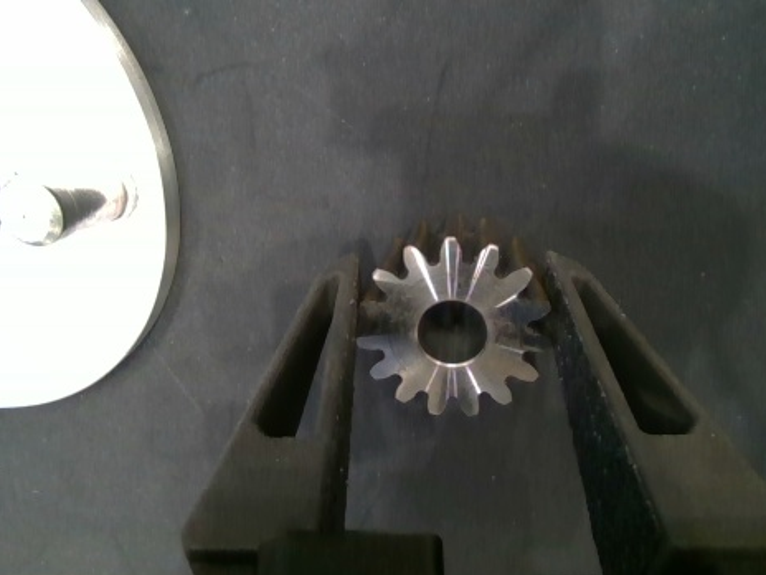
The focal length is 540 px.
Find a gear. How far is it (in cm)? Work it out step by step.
Pixel: (453, 339)
Edge pixels: (375, 312), (528, 341)
Size in pixels = √((528 - 375)² + (341 - 312)²) = 156 px
Real size ≈ 3.4 cm
Distance = focal length × real size / size in pixels = 540 × 3.4 / 156 = 11.8 cm
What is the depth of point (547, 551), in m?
0.167
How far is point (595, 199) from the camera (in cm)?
12.5
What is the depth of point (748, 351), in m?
0.134
